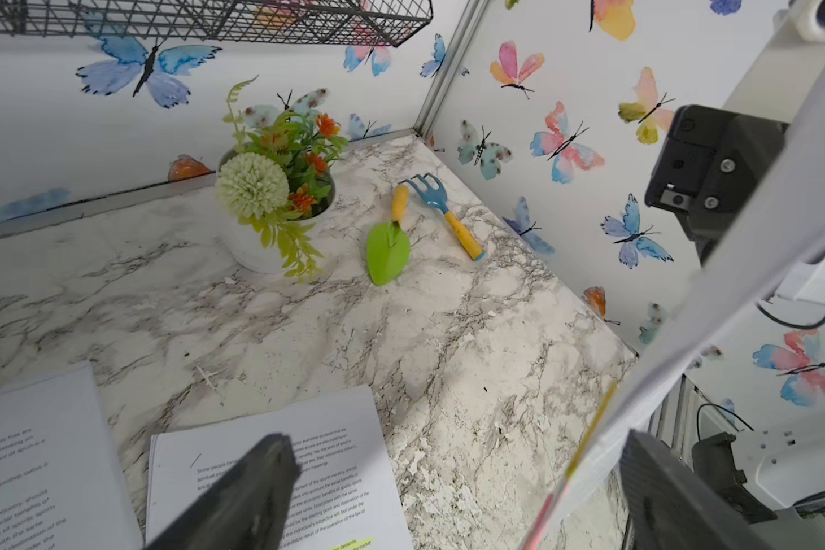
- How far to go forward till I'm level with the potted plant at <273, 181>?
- 0.296m
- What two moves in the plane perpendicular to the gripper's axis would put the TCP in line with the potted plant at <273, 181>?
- 0.175m to the left and 0.038m down
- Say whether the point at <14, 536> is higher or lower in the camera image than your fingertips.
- lower
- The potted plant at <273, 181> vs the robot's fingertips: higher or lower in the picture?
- higher
